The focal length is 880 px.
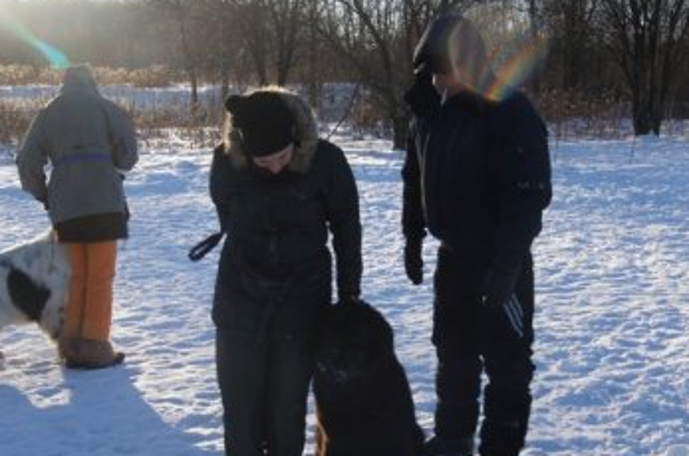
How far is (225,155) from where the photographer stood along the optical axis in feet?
11.0

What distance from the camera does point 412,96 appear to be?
3703 mm

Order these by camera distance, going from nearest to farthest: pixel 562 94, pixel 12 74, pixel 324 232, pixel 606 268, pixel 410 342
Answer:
pixel 324 232 → pixel 410 342 → pixel 606 268 → pixel 562 94 → pixel 12 74

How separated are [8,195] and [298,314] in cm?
1022

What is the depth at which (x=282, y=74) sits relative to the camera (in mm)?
23020

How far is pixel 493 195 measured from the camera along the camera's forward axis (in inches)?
139

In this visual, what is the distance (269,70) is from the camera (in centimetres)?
2592

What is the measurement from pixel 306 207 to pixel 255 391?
76 cm

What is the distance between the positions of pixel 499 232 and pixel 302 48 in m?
21.2

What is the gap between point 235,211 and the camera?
3.33m

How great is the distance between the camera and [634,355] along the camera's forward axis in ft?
17.7

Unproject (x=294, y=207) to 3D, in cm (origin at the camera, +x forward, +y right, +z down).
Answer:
(329, -19, -8)

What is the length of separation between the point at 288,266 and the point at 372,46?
18.6m

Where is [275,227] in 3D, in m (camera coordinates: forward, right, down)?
(3.29, -0.26, 0.00)

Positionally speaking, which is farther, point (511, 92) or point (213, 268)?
point (213, 268)

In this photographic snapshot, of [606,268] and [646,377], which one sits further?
[606,268]

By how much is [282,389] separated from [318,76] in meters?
22.6

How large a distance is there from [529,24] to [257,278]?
88.0ft

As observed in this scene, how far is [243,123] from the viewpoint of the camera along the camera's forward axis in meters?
3.16

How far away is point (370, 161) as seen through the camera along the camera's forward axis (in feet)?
52.5

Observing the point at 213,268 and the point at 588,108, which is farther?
the point at 588,108

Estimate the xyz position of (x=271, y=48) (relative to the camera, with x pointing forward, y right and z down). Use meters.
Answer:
(24.07, -1.98, -4.83)

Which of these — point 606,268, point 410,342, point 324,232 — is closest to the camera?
point 324,232
